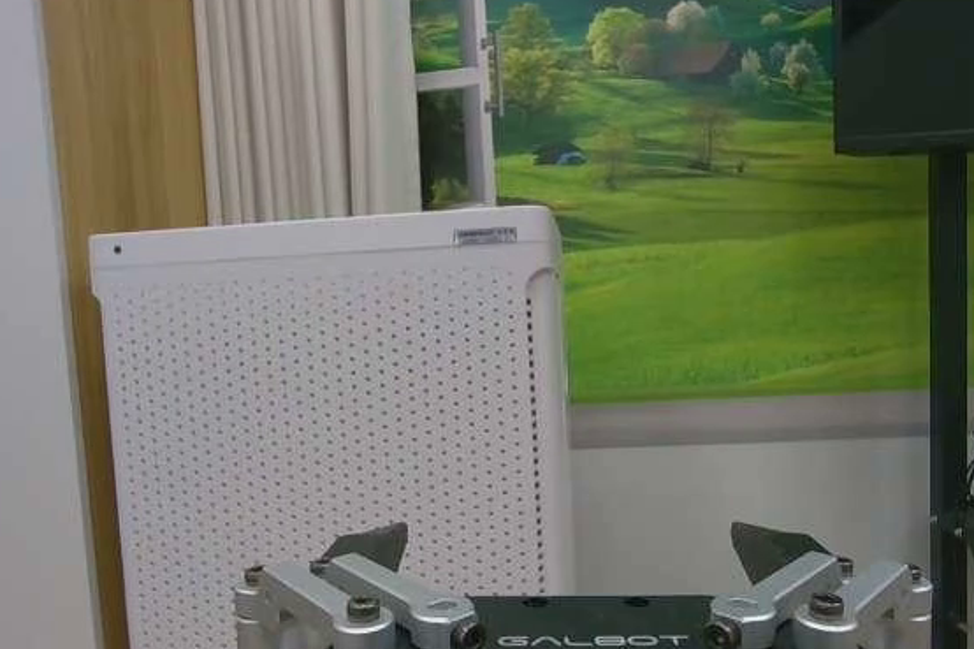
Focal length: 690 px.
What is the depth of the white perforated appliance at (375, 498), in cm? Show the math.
Physical span ≈ 56.2 cm
Edge pixels: (120, 516), (567, 486)
Apparent span = sqrt((567 - 120)^2 + (516 - 486)^2) = 448 px
Distance = focal length * physical span / apparent span = 690 * 56.2 / 448 = 86.6 cm
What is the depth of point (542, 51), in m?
1.265
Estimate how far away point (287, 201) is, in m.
1.175
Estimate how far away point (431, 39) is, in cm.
128.4
